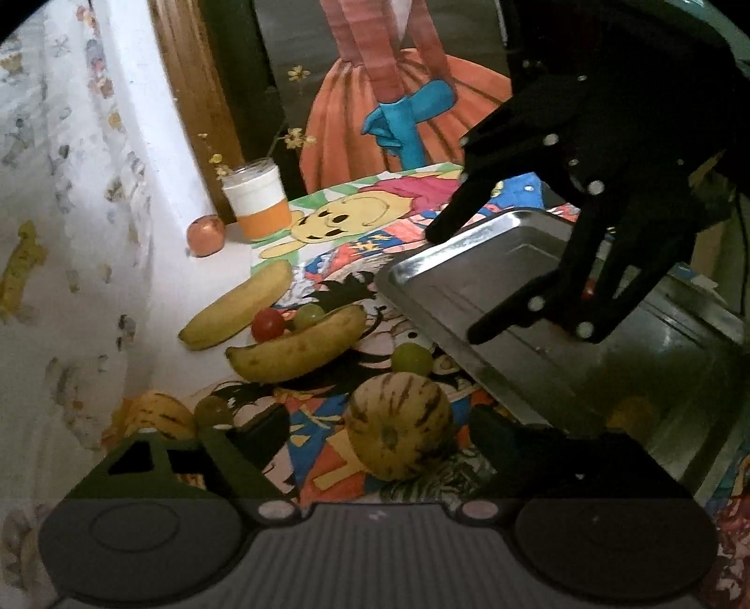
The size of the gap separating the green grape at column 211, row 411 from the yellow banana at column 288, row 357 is 2.5 centimeters.
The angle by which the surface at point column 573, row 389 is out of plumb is 89 deg.
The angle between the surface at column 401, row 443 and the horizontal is 48 deg.
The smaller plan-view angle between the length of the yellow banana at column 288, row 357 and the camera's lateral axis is 16 deg.
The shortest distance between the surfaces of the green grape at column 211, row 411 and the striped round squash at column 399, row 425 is 9.6 centimeters.
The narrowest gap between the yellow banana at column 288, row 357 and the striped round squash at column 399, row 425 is 7.4 centimeters.
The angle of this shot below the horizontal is 35 deg.
